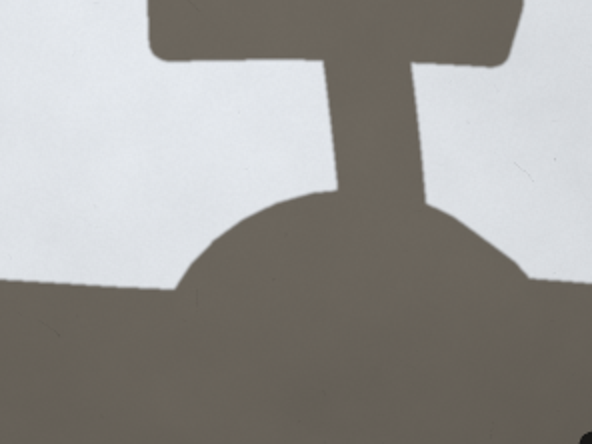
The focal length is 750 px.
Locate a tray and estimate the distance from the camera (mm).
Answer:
(327,211), 165 mm

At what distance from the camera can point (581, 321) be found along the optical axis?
0.174 metres

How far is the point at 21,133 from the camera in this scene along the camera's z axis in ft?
0.515

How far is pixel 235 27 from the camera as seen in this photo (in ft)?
0.502

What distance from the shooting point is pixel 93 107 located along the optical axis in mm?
156

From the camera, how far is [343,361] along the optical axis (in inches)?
6.88

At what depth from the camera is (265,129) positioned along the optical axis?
6.26 inches

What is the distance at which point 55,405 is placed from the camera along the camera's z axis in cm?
17.6
